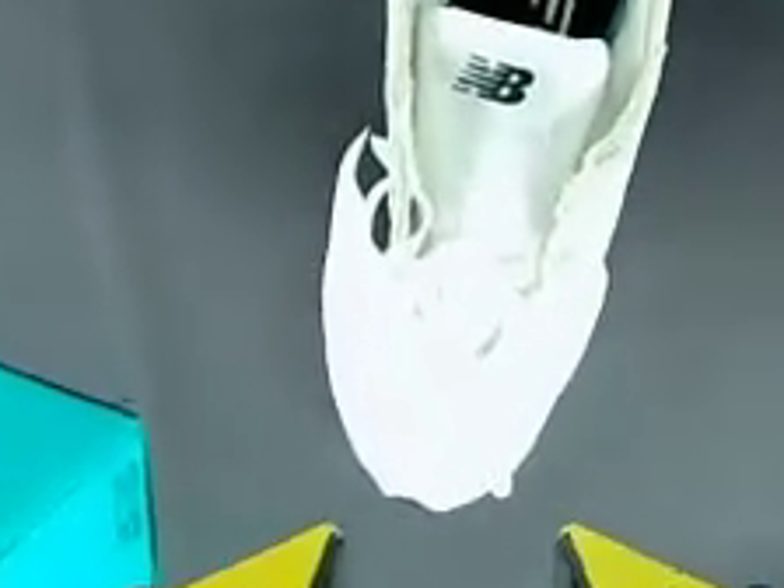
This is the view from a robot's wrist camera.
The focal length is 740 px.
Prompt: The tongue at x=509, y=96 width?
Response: Roughly 1.9 in

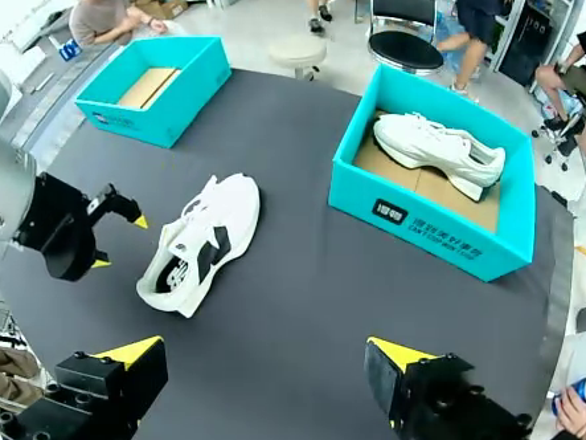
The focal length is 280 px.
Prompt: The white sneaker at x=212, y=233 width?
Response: Roughly 4.5 in

